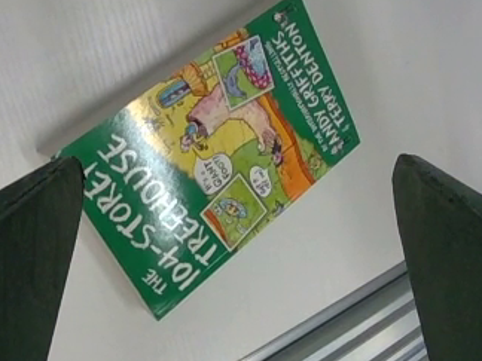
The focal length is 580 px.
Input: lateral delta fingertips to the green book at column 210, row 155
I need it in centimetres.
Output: Probably 1.6 centimetres to the left.
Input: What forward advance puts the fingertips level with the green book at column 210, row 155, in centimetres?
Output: About 13.0 centimetres, forward only.
